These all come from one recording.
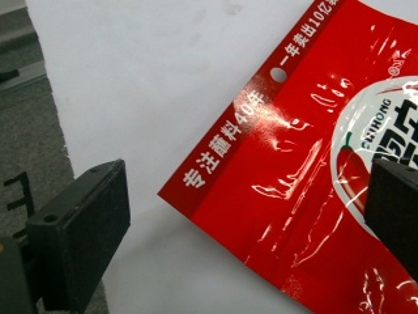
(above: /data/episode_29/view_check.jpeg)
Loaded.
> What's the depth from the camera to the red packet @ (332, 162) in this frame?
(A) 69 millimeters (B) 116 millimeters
(B) 116 millimeters
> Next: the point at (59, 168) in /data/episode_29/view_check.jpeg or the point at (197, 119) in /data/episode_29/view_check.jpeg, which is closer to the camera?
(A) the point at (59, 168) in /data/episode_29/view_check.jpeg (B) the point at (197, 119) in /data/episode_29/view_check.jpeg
(B) the point at (197, 119) in /data/episode_29/view_check.jpeg
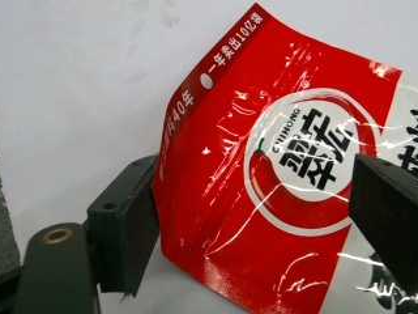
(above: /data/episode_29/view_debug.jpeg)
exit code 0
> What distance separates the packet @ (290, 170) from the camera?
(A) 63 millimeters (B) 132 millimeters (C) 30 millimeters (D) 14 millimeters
(B) 132 millimeters
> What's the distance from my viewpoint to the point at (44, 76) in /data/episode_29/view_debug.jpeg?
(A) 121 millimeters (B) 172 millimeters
(B) 172 millimeters
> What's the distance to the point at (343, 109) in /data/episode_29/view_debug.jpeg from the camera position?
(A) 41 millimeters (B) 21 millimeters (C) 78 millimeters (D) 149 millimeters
(D) 149 millimeters
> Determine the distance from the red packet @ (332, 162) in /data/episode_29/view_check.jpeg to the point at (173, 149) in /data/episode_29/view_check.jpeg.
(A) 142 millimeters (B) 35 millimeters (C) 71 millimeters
(C) 71 millimeters
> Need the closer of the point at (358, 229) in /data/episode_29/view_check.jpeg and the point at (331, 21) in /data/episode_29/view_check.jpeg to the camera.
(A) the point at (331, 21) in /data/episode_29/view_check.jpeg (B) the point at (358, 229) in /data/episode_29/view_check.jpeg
(B) the point at (358, 229) in /data/episode_29/view_check.jpeg
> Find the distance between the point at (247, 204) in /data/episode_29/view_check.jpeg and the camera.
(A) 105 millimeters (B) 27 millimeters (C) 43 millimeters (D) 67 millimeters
(A) 105 millimeters
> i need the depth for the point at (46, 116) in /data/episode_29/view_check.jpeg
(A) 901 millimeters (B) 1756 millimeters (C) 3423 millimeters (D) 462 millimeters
(A) 901 millimeters
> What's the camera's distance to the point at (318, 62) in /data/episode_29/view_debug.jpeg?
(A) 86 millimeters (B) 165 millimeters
(B) 165 millimeters
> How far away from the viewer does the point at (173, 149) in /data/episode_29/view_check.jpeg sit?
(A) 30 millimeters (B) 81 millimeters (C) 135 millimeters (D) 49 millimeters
(C) 135 millimeters
